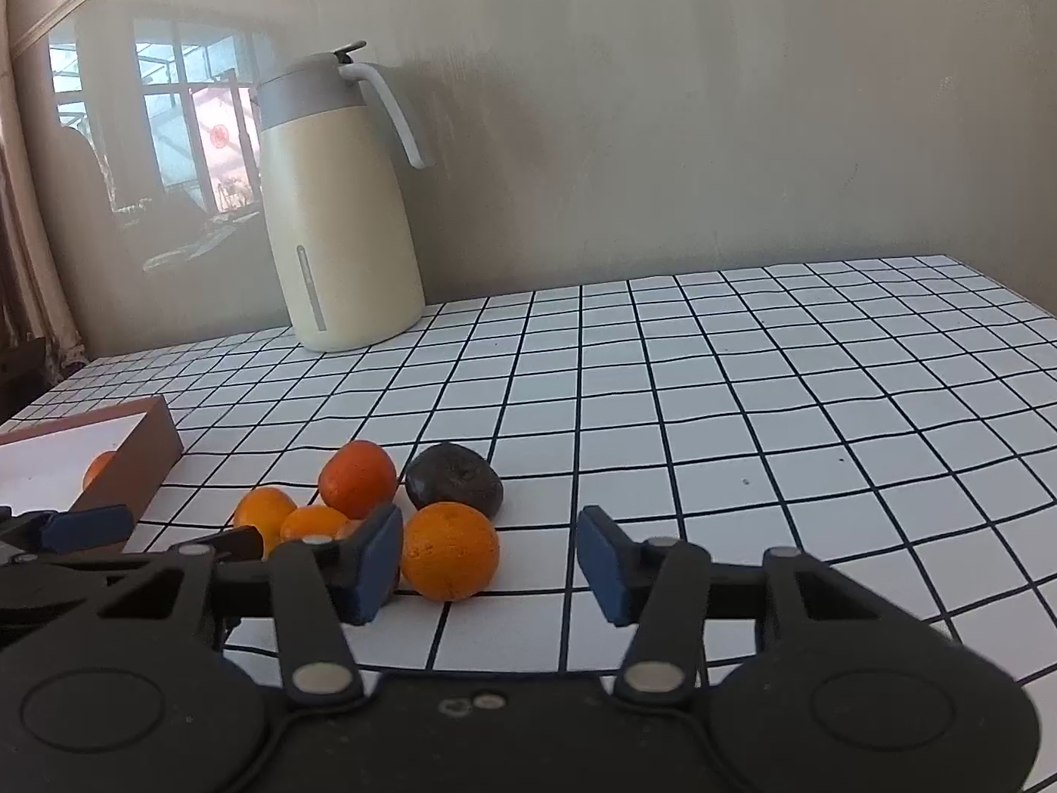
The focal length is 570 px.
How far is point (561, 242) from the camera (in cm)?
56.6
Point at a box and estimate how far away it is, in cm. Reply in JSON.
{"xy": [32, 469], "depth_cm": 36.5}
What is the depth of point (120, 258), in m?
0.666
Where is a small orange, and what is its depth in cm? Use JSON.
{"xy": [451, 548], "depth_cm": 19.9}
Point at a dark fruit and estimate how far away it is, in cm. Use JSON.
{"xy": [447, 472], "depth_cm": 24.8}
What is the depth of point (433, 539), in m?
0.201
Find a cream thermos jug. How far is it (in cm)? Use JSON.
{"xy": [334, 206], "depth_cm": 45.5}
